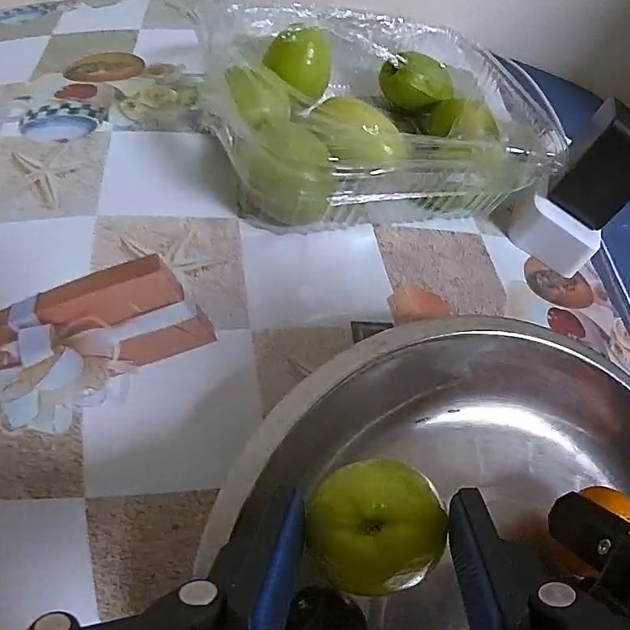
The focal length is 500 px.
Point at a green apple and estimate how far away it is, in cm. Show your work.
Pixel: (372, 520)
Opposite edges: (316, 557), (436, 495)
Span in pixels = √((436 - 316)² + (557 - 495)²) = 135 px
Real span ≈ 3.2 cm
Distance from the camera = focal length · real span / span in pixels = 500 · 3.2 / 135 = 11.9 cm
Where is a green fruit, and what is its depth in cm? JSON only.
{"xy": [296, 56], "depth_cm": 22.4}
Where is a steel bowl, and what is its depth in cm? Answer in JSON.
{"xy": [504, 406], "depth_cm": 20.7}
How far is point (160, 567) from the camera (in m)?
0.141
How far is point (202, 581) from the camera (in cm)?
7.8
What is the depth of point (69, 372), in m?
0.158
